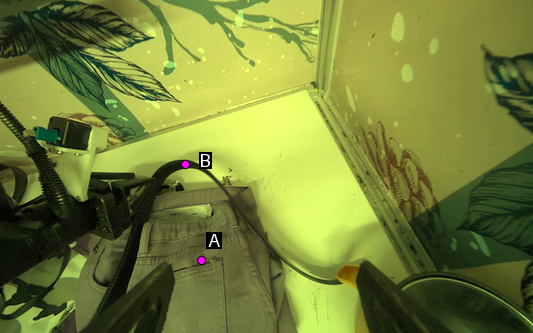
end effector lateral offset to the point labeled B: left: 20.5 cm
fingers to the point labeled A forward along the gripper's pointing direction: 13.6 cm
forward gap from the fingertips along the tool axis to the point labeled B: 35.9 cm
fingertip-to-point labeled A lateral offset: left: 10.1 cm
